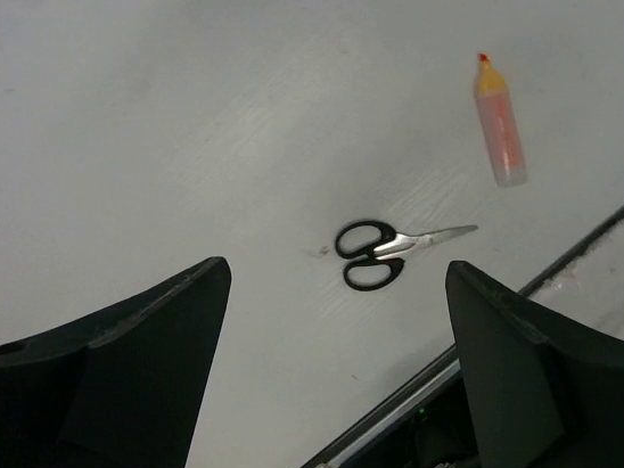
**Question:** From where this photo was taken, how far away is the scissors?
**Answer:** 36.7 cm

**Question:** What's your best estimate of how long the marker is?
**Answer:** 10.5 cm

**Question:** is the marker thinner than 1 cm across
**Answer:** No

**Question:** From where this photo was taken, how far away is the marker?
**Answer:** 34.6 cm

